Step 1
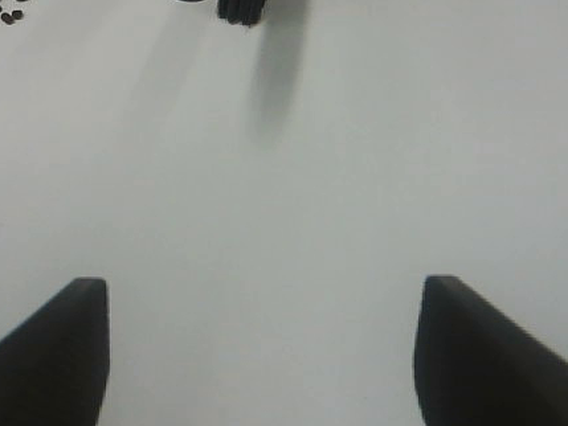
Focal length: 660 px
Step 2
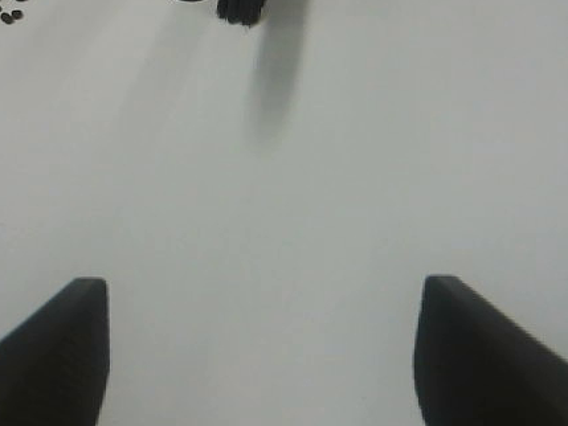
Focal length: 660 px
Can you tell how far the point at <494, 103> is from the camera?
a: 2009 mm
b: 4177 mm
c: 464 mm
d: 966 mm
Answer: c
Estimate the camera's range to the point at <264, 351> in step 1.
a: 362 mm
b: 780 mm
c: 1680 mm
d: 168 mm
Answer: a
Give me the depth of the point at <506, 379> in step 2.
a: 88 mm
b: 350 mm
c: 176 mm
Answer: a
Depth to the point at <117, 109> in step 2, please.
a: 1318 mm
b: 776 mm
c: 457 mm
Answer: c
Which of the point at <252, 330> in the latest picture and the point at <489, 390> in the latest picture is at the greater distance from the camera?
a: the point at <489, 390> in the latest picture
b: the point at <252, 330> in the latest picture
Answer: b
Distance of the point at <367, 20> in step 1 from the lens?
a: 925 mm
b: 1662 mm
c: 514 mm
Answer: c
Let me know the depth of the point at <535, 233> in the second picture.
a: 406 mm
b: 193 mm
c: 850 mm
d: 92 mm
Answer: a
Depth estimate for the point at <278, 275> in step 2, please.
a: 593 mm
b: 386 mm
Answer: b
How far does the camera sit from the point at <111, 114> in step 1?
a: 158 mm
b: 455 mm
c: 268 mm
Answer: b
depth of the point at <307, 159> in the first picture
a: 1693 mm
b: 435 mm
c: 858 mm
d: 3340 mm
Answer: b
